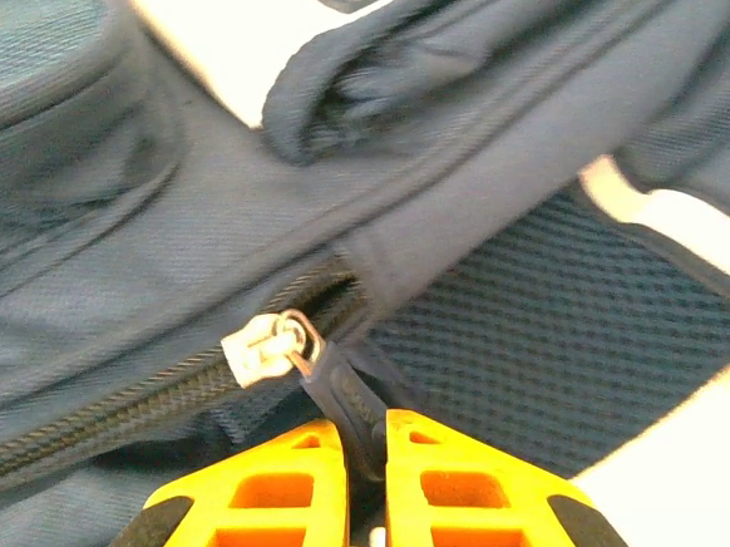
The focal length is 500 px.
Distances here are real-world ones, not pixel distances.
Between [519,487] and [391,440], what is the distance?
0.021 meters

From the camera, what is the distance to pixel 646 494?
0.147 m

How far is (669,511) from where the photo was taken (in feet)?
0.480

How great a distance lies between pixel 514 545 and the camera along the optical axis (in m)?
0.061

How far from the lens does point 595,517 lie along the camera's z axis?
60 mm

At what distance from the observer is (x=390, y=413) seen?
9.1 cm

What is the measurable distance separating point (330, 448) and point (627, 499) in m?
0.117

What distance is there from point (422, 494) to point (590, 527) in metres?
0.020

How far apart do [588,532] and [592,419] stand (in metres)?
0.096

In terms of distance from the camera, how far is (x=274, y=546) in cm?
6.1

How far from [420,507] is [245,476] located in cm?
2.6

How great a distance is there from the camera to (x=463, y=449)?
0.254 feet

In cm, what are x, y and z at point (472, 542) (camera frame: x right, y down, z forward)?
(1.3, 3.3, 6.1)

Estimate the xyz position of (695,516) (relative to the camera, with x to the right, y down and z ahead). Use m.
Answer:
(0.098, 0.072, 0.146)

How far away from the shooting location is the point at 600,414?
0.144 meters

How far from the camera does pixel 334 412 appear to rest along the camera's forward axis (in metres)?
0.081

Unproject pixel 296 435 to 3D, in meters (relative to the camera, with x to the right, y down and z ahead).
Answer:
(-0.011, 0.027, 0.082)
